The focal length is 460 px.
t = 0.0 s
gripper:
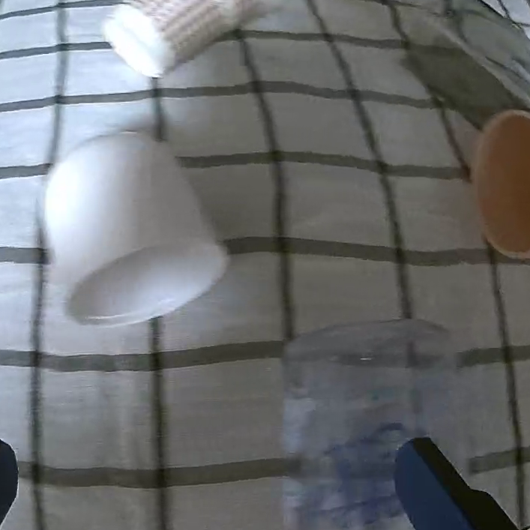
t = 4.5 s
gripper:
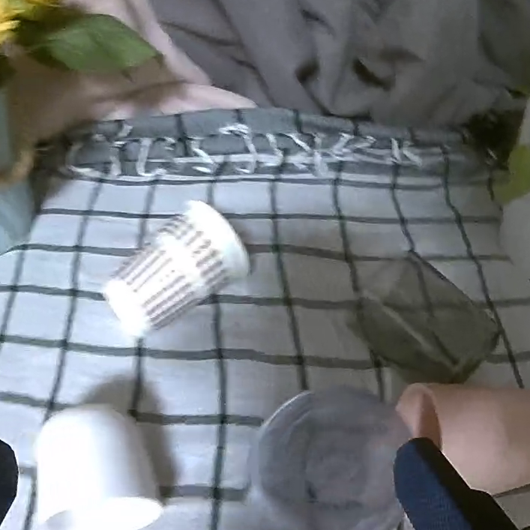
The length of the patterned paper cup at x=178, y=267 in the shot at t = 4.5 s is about 0.102 metres.
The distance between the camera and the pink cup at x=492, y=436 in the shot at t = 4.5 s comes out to 0.208 metres.
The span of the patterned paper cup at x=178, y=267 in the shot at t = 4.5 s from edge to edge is 0.058 metres.
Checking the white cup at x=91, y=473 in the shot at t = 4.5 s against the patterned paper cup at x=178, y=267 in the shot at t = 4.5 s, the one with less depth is the white cup.
